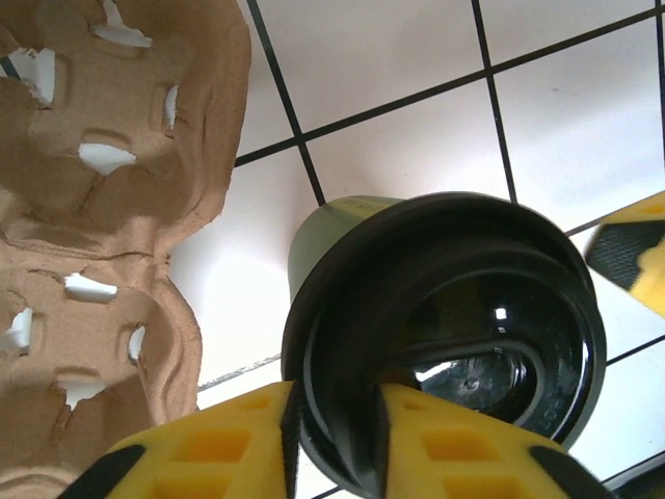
offset fingertips→the cardboard carrier, gripper frame, all three axes
In centimetres, please.
8.8 cm left / 5.4 cm up / 10.9 cm forward
